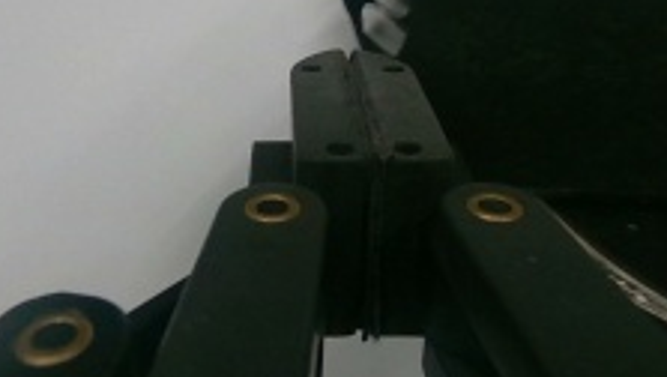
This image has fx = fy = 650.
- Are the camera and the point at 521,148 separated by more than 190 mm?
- Nope.
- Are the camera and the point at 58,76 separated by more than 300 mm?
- Nope.
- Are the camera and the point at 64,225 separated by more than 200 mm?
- Nope.
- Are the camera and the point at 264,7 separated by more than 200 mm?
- Nope.
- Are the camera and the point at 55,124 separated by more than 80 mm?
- Yep.
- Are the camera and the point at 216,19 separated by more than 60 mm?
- Yep.
